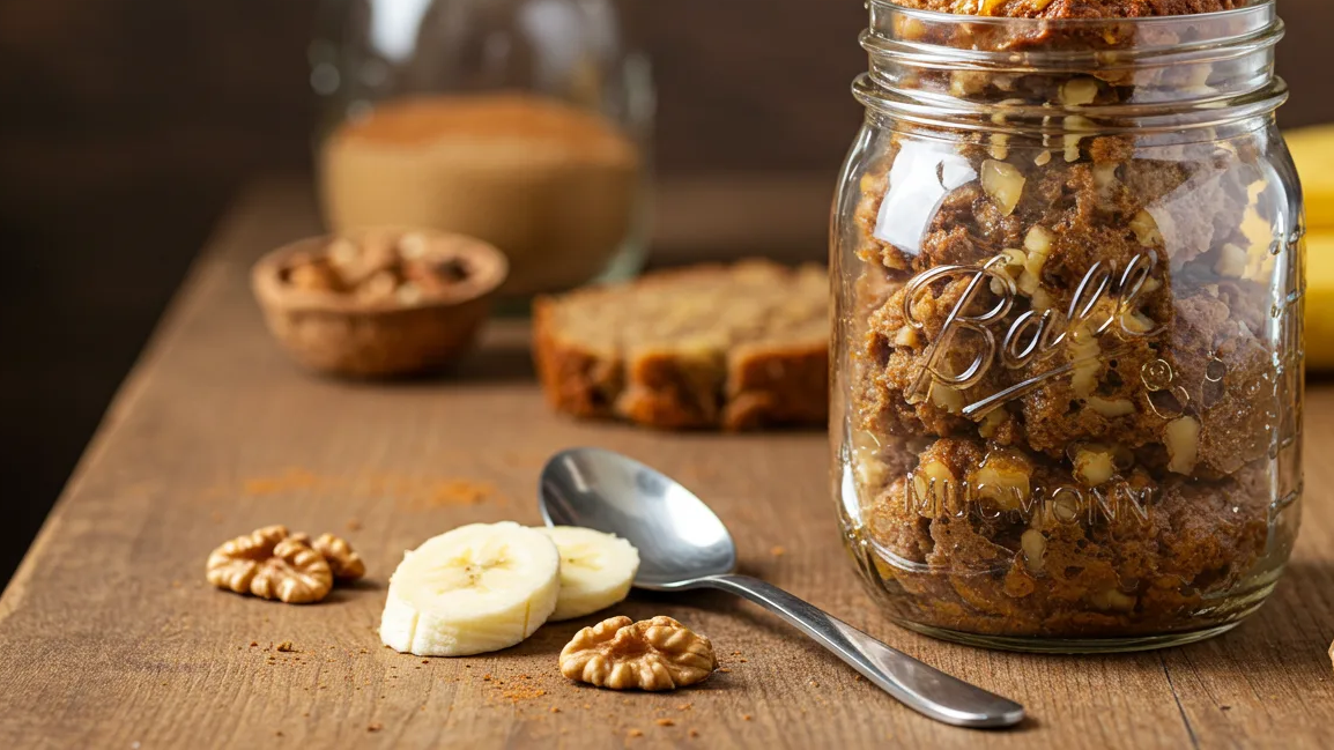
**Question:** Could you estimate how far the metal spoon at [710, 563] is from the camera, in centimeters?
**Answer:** 53.6 cm, roughly.

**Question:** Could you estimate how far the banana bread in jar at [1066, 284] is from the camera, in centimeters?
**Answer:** 47.7 cm, roughly.

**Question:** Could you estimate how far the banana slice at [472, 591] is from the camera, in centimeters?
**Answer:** 50.6 cm, roughly.

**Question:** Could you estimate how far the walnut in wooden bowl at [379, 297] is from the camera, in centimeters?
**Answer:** 68.0 cm, roughly.

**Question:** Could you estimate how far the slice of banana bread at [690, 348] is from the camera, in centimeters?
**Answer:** 63.7 cm, roughly.

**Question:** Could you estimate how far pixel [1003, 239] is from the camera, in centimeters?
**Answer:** 48.0 cm, roughly.

